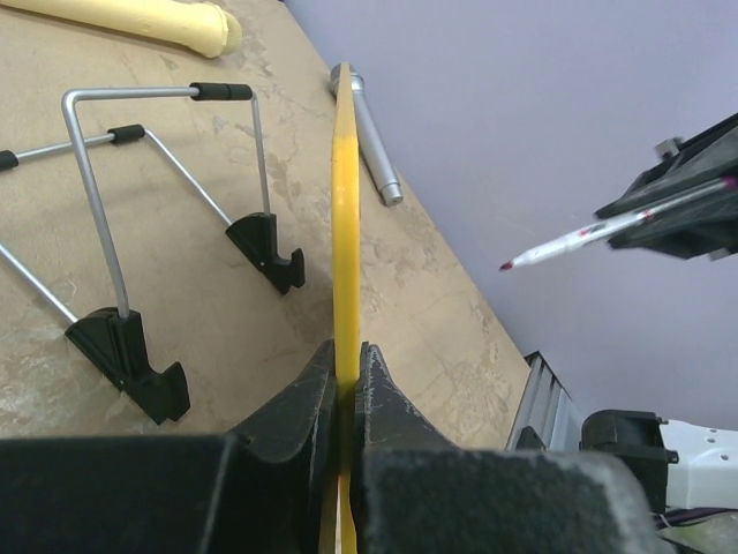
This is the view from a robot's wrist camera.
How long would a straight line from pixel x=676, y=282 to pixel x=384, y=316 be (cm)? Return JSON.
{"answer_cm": 44}

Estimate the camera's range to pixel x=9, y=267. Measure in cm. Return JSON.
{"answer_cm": 23}

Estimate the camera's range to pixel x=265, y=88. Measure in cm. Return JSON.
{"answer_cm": 53}

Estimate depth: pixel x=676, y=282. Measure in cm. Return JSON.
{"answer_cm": 62}

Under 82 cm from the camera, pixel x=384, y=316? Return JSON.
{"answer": true}

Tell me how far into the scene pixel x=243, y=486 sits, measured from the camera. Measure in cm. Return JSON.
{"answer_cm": 4}

